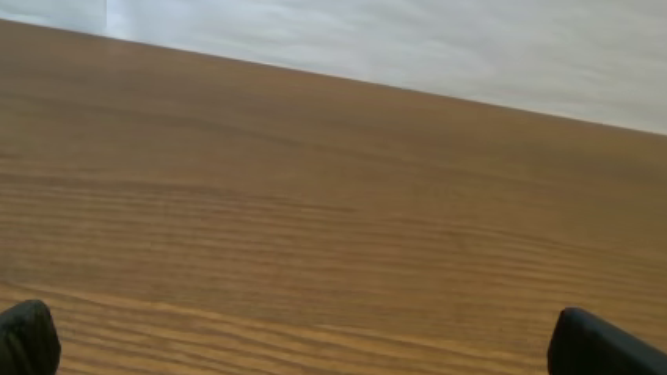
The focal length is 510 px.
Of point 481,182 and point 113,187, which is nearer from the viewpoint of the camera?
point 113,187

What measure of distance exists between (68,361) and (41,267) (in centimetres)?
7.3

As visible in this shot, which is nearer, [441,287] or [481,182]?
[441,287]

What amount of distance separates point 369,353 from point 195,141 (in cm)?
24.5

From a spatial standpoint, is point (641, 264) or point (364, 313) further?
point (641, 264)

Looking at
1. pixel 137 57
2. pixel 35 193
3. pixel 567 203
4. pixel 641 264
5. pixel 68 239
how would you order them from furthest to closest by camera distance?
1. pixel 137 57
2. pixel 567 203
3. pixel 641 264
4. pixel 35 193
5. pixel 68 239

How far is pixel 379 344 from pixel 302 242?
0.309 ft

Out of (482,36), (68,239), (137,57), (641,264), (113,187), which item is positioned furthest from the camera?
(482,36)

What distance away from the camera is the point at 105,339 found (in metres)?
0.270

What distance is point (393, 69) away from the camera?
0.620m

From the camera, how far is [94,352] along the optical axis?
0.862 feet

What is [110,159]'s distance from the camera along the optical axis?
15.71 inches

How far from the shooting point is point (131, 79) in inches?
20.27

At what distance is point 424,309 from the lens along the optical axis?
1.123 ft

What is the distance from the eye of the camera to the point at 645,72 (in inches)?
24.72

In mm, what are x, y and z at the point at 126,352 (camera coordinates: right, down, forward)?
(-110, 88, 267)

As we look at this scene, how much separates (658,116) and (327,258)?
532 mm

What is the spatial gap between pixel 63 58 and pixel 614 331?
1.865ft

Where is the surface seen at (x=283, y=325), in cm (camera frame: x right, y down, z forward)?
(-3.0, 8.2, 30.5)

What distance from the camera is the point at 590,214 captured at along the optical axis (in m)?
0.487

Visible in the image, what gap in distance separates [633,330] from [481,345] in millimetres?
126

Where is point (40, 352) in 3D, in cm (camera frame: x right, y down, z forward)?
(-5.3, 3.0, 9.0)

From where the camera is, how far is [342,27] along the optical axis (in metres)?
0.588
